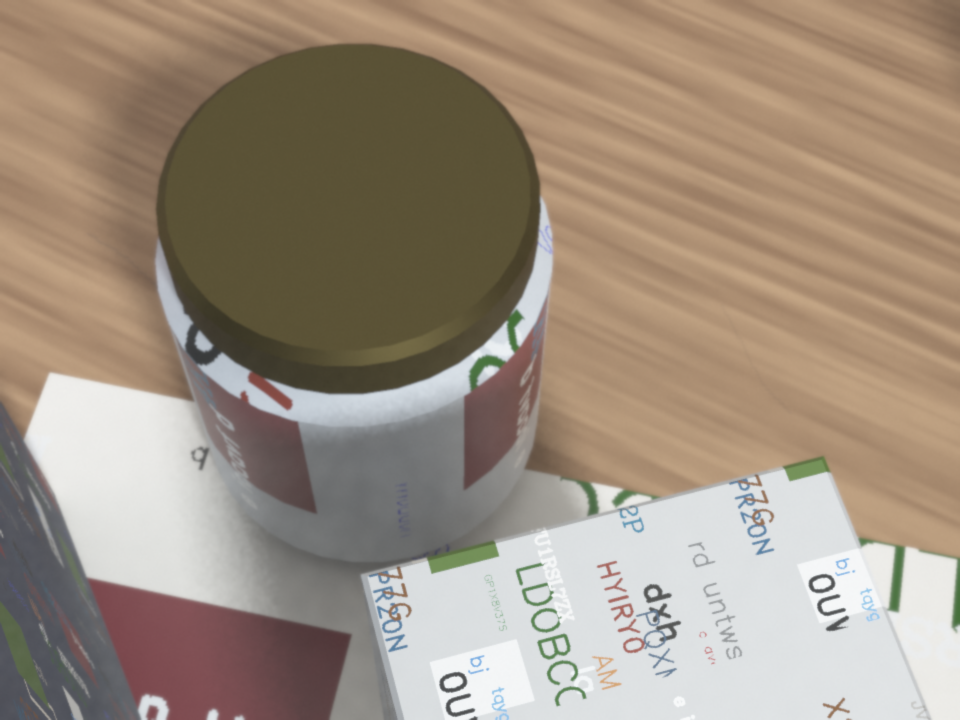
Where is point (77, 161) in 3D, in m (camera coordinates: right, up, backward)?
(-0.103, 0.051, -0.410)

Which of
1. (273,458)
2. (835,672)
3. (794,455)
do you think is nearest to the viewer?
(835,672)

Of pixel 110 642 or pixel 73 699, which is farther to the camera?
pixel 110 642

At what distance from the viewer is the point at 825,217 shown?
0.41 m

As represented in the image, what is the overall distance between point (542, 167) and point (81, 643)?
7.35 inches

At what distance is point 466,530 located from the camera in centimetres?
35.5

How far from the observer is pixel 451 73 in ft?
1.00

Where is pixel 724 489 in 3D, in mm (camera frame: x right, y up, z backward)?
(33, -18, -219)

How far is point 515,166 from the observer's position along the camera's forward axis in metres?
0.29

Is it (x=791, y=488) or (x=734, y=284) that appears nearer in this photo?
(x=791, y=488)

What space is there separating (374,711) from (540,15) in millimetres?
194

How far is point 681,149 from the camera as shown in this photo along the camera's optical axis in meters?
0.41

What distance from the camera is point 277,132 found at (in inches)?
11.70

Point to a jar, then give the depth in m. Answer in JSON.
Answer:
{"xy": [358, 296], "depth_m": 0.281}

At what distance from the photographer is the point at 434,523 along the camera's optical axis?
342 mm

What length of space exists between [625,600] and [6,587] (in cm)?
8.0

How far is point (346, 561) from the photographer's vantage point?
1.182ft

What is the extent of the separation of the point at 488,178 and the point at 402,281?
2.7 cm
